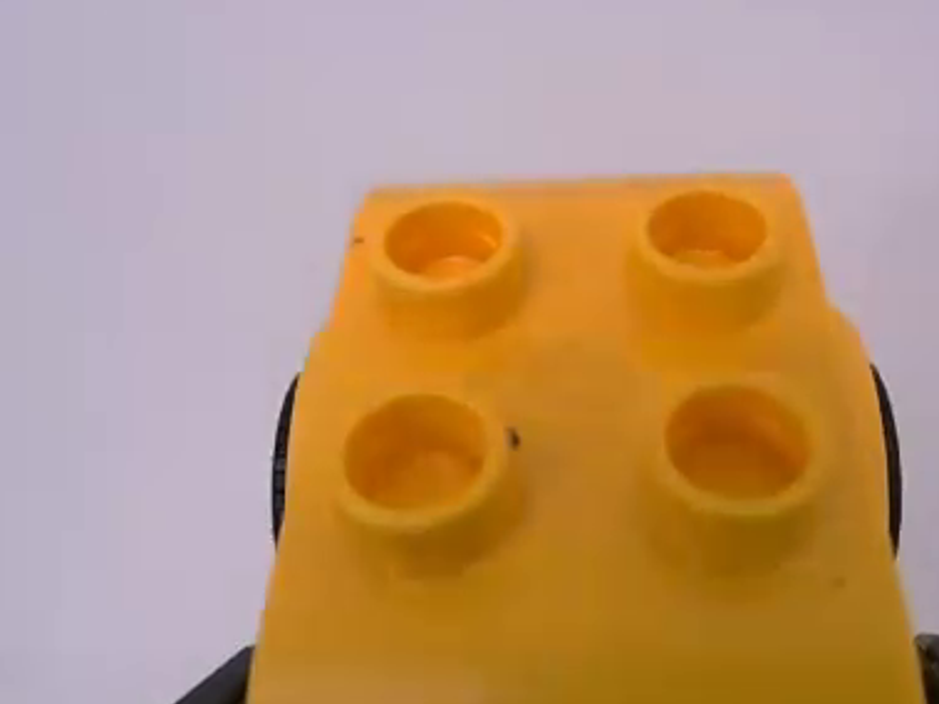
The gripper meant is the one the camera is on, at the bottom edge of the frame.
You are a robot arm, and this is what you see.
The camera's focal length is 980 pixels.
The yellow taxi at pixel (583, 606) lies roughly 36 mm from the fingertips.
